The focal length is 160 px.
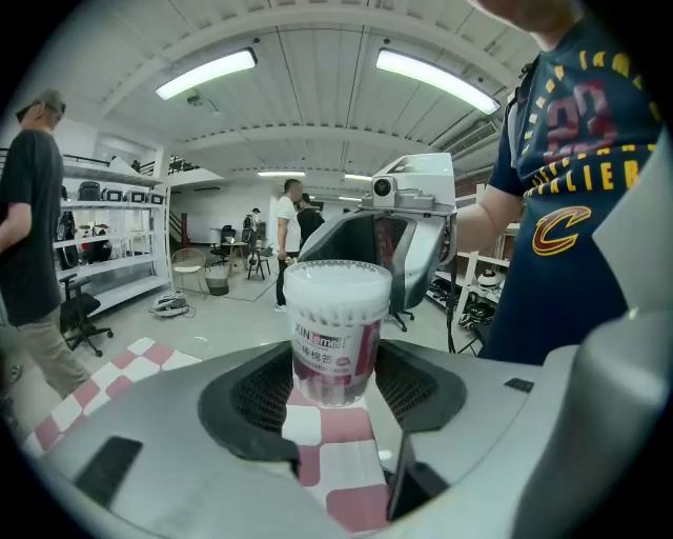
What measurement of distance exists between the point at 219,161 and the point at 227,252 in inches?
97.11

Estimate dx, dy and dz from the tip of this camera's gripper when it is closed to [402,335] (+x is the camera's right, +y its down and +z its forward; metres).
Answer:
(0.813, 0.782, 1.636)

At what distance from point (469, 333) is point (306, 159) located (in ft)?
15.71

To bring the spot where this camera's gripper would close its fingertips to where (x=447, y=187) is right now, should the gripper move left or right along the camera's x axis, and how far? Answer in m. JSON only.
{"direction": "right", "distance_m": 0.095}

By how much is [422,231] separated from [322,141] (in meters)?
3.57

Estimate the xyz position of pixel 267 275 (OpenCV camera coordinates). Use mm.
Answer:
(-1564, 215, 3579)

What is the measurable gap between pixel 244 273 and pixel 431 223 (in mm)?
4092

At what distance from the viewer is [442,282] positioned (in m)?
2.76

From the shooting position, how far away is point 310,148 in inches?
118.24

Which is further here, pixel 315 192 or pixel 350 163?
pixel 315 192

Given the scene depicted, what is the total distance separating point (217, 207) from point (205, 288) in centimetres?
351.6

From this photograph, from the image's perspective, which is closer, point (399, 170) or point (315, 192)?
point (399, 170)

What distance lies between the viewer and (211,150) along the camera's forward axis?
2.58 meters

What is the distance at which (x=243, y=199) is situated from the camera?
4487mm

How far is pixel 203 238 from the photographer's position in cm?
456.8

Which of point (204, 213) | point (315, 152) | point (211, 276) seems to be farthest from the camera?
point (204, 213)

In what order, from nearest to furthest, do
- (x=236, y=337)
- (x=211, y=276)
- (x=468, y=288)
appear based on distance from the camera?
(x=236, y=337), (x=468, y=288), (x=211, y=276)

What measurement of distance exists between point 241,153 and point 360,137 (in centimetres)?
278.8

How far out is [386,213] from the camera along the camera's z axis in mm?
150

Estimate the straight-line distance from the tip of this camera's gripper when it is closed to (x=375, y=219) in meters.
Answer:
0.11

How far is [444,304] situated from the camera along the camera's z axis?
2347mm

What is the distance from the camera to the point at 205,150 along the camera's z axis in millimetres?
2533

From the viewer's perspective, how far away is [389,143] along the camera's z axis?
2306mm

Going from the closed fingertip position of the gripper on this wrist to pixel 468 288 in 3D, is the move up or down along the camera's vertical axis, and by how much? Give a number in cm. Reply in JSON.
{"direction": "down", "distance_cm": 25.3}

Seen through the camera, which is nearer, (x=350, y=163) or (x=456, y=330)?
(x=456, y=330)

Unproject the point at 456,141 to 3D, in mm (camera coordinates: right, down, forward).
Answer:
(2053, -2086, 1848)

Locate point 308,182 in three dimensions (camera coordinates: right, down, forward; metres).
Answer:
(-0.792, -2.602, 4.591)
